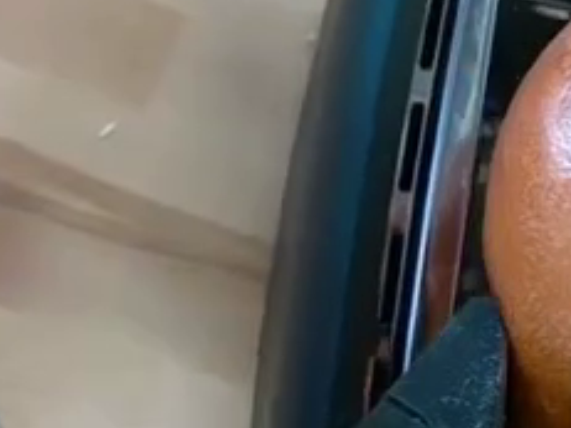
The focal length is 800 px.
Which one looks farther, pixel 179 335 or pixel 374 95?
pixel 179 335

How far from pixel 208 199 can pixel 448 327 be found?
0.25 m

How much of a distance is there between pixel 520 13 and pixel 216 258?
0.653 feet

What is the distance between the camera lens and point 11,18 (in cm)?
34.4

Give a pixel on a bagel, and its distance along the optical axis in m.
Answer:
(552, 186), 0.097 m

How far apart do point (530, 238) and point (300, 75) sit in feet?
0.83

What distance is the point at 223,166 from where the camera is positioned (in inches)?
13.34

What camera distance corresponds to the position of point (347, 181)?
162 mm

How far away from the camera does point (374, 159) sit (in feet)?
0.53

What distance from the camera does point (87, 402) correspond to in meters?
0.33

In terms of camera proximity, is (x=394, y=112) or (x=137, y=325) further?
(x=137, y=325)

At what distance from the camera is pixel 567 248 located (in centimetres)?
9.4

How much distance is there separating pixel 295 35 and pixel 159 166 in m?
0.08

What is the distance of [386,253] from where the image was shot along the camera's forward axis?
159 millimetres

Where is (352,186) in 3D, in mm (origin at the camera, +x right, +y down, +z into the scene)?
(13, -5, 162)

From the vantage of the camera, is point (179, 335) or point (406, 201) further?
point (179, 335)

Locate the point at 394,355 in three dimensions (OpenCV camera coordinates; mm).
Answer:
(21, 27, 157)

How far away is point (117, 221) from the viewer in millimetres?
338
